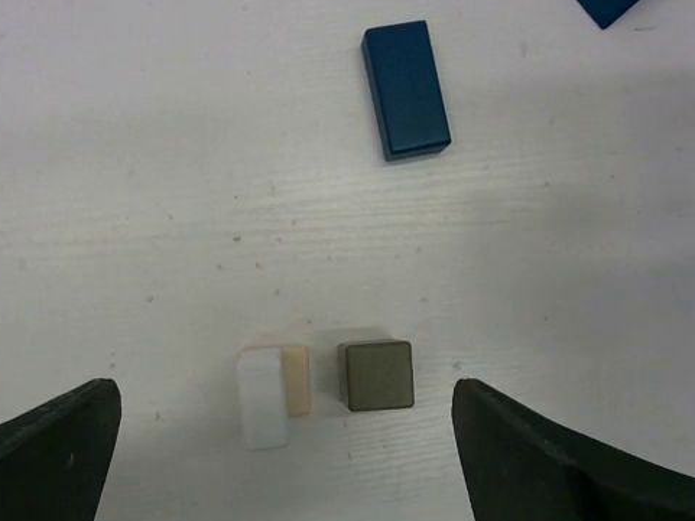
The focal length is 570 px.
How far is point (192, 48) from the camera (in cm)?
26.9
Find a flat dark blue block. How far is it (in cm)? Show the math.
Location: (403, 87)
Edge pixels: (392, 25), (419, 156)
Apparent span = sqrt((419 - 392)**2 + (156 - 25)**2) = 134 px
Real span ~ 6.2 cm
Distance from the camera = focal length * real span / apparent span = 570 * 6.2 / 134 = 26.4 cm
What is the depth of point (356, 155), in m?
0.27
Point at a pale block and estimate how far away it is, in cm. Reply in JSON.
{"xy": [262, 396], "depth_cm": 18.7}
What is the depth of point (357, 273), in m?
0.27
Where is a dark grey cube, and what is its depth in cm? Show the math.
Location: (374, 377)
Edge pixels: (340, 377), (412, 372)
Apparent span = sqrt((412 - 340)**2 + (377 - 372)**2) = 72 px
Real span ~ 3.1 cm
Distance from the camera = focal length * real span / apparent span = 570 * 3.1 / 72 = 24.5 cm
